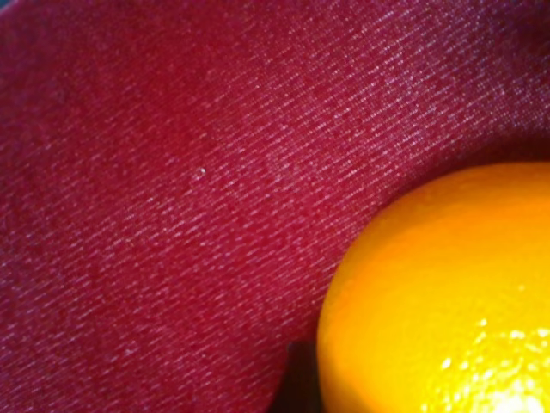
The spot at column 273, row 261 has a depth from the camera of 12.6 cm.
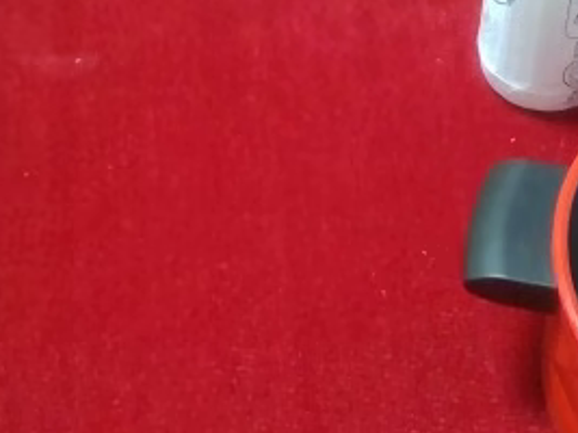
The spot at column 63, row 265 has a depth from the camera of 41.4 cm.
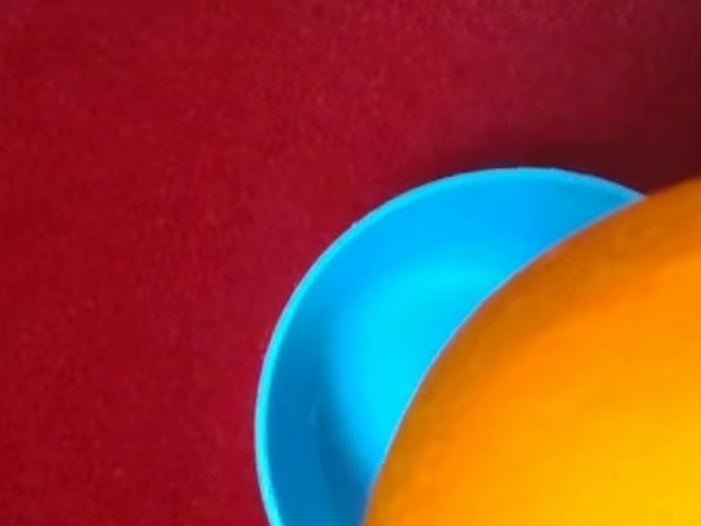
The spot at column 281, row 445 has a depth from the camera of 31.0 cm.
